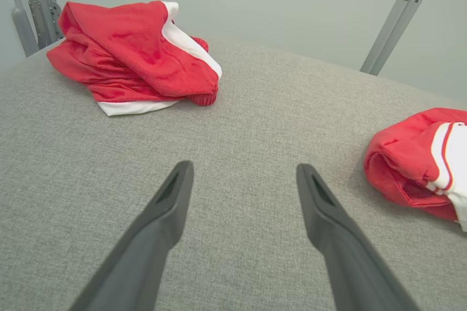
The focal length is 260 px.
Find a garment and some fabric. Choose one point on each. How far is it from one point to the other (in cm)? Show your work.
Garment: pixel (452, 162), depth: about 21.7 cm
Fabric: pixel (143, 66), depth: about 22.8 cm
Offset across the image: about 28.3 cm
Depth offset = 22.8 - 21.7 = 1.1 cm
Total distance = sqrt(offset across the image^2 + depth offset^2) = sqrt(28.3^2 + 1.1^2) = 28.3 cm
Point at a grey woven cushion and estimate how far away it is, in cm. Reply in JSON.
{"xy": [31, 174], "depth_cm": 18.5}
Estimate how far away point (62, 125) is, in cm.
21.8
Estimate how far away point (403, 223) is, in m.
0.213
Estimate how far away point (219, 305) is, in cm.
15.7
